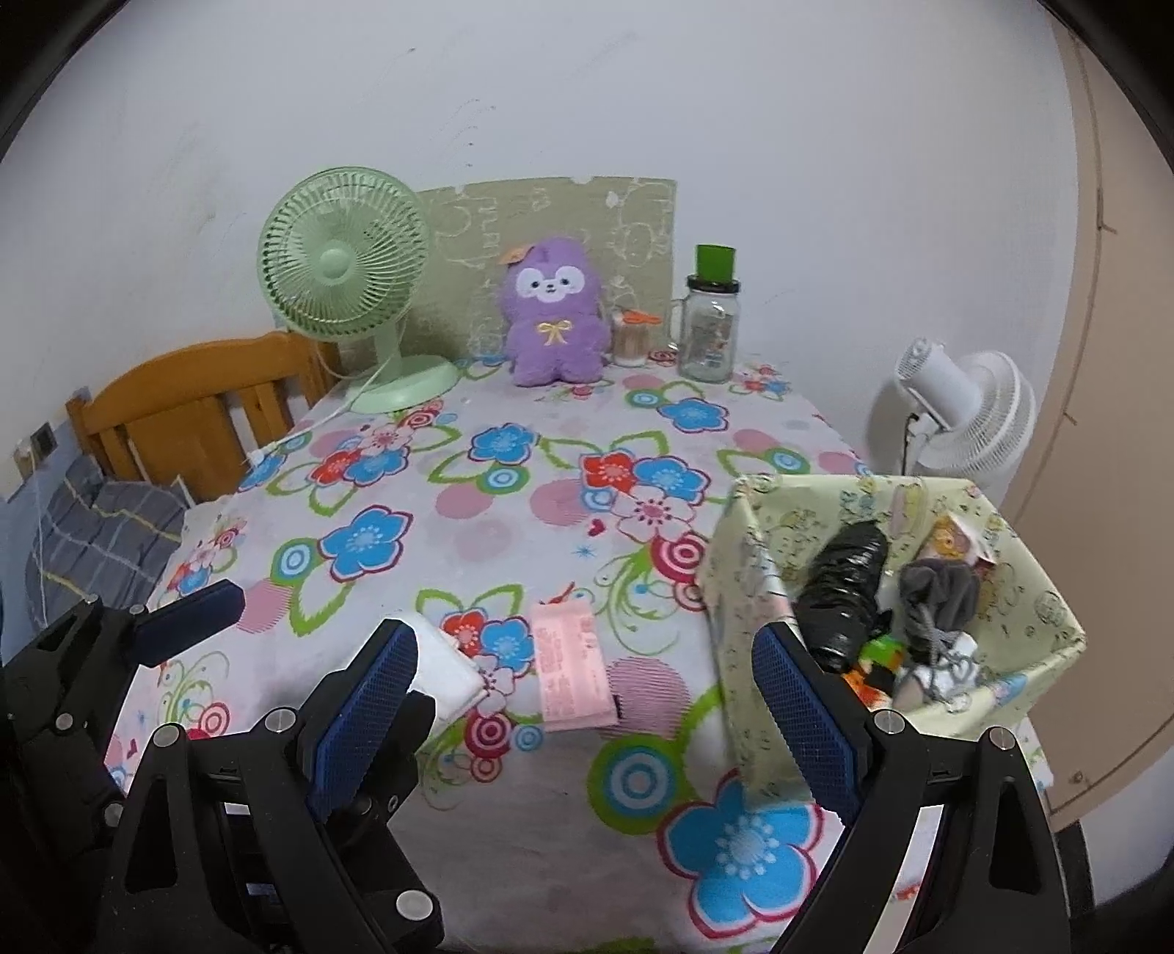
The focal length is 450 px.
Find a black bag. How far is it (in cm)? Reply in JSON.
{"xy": [844, 588], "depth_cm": 19.9}
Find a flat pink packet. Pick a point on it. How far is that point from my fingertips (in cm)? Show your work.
Where the fingertips would meet: pixel (587, 628), depth ~ 12.9 cm
Flat pink packet: pixel (573, 672), depth ~ 24.3 cm
Forward = object depth - fingertip depth = 24.3 - 12.9 = 11.4 cm
Right of the fingertips ~ -0.7 cm
Down from the fingertips ~ 5.9 cm
Distance = sqrt(forward**2 + right**2 + down**2) = sqrt(11.4**2 + (-0.7)**2 + 5.9**2) = 12.9 cm
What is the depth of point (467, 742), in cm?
21.7
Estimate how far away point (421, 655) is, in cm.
23.5
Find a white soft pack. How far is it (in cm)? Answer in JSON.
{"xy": [441, 672], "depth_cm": 23.0}
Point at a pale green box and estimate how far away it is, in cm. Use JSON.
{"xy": [742, 588], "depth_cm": 20.2}
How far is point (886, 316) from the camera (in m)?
0.652
